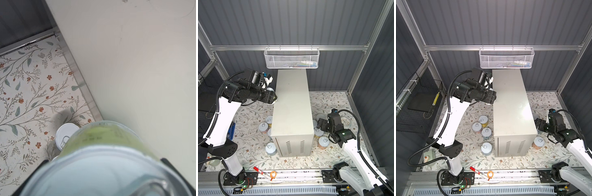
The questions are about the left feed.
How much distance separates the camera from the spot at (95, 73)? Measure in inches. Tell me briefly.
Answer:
The depth of the spot at (95, 73) is 5.3 inches.
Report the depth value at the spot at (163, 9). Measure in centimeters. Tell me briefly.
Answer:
The camera is separated from the spot at (163, 9) by 15.1 centimeters.
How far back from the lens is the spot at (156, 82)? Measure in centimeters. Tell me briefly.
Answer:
The camera is separated from the spot at (156, 82) by 13.4 centimeters.
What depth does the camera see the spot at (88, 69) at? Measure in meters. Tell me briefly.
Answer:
In camera coordinates, the spot at (88, 69) has a depth of 0.134 meters.
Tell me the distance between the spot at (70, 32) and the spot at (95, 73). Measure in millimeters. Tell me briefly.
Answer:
Taking depth into account, the spot at (70, 32) and the spot at (95, 73) are 50 millimeters apart.
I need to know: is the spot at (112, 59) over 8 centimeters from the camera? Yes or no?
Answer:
Yes.
